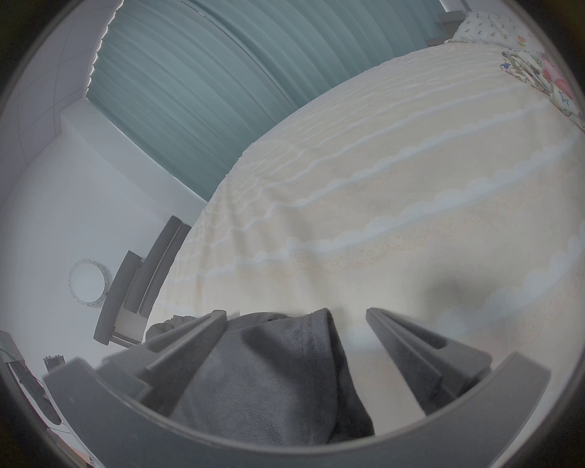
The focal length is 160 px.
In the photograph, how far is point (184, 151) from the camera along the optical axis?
147.7 centimetres

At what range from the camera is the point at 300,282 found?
12.9cm

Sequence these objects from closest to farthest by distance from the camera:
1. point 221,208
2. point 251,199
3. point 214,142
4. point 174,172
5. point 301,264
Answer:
point 301,264
point 251,199
point 221,208
point 214,142
point 174,172

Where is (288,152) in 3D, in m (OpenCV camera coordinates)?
(-0.009, -0.196, 0.354)

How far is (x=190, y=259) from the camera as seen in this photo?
0.373m

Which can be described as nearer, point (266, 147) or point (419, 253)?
point (419, 253)

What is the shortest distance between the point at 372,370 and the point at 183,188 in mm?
2408

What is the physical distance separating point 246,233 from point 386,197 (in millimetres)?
194

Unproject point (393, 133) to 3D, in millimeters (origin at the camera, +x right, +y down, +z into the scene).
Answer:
(129, -129, 158)

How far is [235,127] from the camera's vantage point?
1283 mm

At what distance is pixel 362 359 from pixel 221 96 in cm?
174.0

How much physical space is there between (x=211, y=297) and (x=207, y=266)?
89 mm

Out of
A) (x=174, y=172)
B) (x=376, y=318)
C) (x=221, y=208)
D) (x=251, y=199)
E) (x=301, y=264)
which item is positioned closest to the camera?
(x=376, y=318)

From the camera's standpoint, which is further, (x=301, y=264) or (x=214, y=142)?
(x=214, y=142)

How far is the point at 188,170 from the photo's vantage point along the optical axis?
66.22 inches

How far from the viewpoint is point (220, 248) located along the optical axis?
27.7 centimetres

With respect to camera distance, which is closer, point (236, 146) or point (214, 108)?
point (214, 108)

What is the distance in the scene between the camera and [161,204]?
155.5 cm

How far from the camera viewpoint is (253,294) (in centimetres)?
15.6

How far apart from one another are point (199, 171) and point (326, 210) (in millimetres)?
2078

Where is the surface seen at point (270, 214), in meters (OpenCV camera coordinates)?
(-0.032, -0.029, 0.227)

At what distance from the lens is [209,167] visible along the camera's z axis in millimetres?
1659

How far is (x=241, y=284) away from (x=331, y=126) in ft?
1.128
